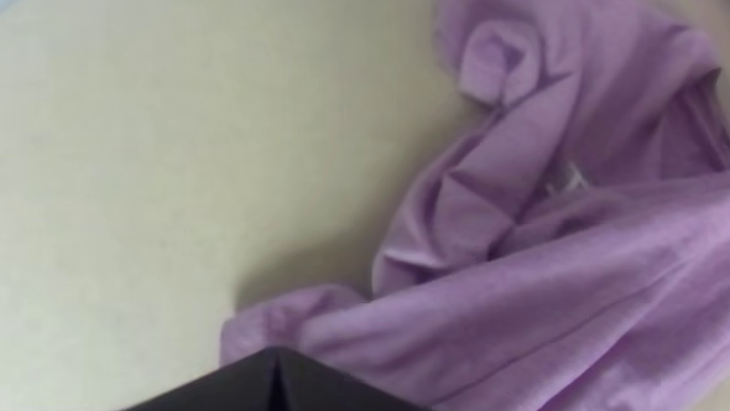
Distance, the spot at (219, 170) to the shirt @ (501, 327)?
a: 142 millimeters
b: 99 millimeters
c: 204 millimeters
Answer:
a: 142 millimeters
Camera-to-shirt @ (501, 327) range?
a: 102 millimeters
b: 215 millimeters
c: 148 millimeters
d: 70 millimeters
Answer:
c: 148 millimeters
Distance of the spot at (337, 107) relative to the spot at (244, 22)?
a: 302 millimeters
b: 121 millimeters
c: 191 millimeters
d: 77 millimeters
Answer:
d: 77 millimeters
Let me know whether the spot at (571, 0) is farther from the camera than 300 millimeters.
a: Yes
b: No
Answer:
b: No
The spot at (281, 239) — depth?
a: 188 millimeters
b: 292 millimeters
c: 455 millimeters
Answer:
a: 188 millimeters
